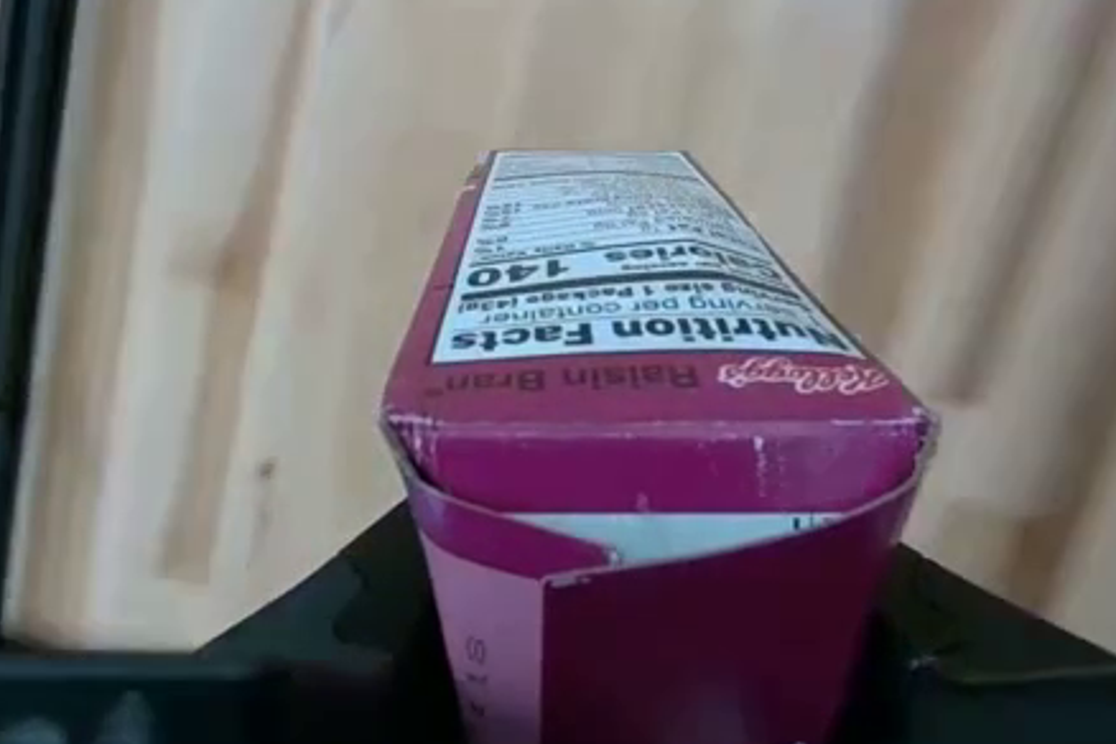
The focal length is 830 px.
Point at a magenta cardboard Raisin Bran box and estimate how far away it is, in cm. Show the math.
Position in the image: (663, 442)
Edges: (406, 476), (915, 476)
Size in pixels = 915 - 406 = 509 px
Real size ~ 3.4 cm
Distance from the camera = focal length * real size / size in pixels = 830 * 3.4 / 509 = 5.5 cm
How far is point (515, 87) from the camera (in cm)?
33.3
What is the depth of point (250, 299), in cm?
35.6
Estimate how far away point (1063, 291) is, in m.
0.337
